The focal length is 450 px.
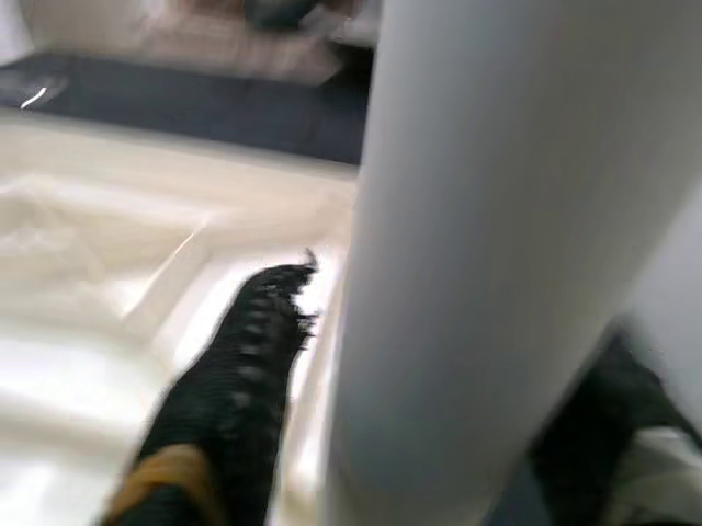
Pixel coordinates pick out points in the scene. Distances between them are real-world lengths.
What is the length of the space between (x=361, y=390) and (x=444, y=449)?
1.4cm

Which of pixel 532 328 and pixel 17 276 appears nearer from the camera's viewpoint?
pixel 532 328

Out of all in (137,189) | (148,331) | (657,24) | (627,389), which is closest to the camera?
(657,24)

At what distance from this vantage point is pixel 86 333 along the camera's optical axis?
277mm

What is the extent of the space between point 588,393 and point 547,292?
2.0 centimetres

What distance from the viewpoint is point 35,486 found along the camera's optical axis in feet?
0.658

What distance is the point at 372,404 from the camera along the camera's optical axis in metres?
0.062

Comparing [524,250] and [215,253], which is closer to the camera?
[524,250]

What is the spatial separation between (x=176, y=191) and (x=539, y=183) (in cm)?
39.7

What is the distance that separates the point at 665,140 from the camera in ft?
0.150

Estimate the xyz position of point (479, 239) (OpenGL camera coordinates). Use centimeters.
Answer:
(1.5, 0.2, -5.2)

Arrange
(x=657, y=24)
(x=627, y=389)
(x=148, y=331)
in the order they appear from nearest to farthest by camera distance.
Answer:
(x=657, y=24) < (x=627, y=389) < (x=148, y=331)

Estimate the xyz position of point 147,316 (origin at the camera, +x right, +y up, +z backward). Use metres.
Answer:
(-0.127, -0.036, -0.278)

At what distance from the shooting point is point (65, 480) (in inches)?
8.07

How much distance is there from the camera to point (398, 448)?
63 mm

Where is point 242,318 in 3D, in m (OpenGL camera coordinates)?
(-0.018, -0.010, -0.076)

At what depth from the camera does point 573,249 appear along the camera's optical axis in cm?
5.1

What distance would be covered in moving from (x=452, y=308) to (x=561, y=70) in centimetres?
2.9

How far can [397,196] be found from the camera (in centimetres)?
5.6

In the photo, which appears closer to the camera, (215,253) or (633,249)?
(633,249)

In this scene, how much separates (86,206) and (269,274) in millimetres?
347

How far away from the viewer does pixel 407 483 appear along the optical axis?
0.066 meters

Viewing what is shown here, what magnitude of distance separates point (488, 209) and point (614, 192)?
0.52 inches
